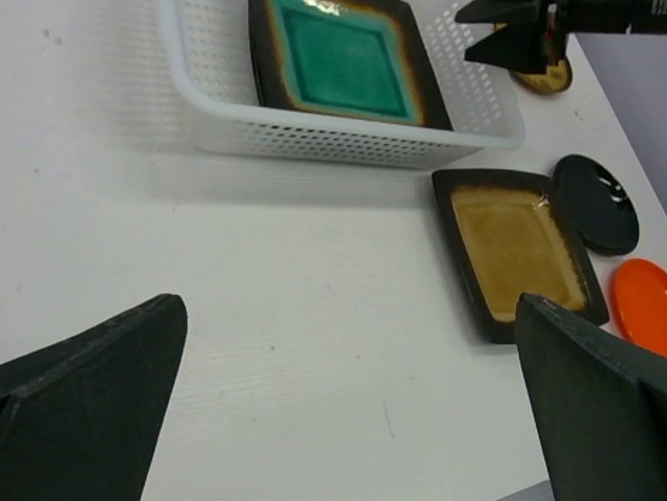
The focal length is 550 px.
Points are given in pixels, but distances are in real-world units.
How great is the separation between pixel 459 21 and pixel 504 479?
1.374ft

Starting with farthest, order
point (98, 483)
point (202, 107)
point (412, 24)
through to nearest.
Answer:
1. point (412, 24)
2. point (202, 107)
3. point (98, 483)

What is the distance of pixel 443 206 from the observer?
1.838ft

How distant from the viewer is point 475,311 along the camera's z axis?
518 mm

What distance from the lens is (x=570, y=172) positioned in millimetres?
689

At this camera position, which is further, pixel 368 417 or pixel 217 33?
pixel 217 33

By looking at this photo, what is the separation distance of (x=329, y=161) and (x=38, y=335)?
0.291 meters

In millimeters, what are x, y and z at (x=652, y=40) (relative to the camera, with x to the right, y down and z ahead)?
(495, -326, 813)

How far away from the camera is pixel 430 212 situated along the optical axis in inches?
22.43

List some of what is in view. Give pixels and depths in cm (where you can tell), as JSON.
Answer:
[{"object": "orange plate", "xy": [656, 309], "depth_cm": 65.2}, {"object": "patterned yellow plate", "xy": [546, 76]}, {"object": "black plate", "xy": [597, 202], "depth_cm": 68.7}]

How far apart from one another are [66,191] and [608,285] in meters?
0.582

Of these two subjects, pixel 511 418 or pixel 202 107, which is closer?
pixel 202 107

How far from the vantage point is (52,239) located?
408 millimetres

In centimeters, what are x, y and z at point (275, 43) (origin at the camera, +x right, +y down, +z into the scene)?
(-5.2, -19.0, 50.6)

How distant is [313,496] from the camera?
1.335 feet

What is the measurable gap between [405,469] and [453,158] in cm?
30.0

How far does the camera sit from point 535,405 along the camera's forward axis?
13.2 centimetres

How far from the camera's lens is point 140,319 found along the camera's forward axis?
12.6cm
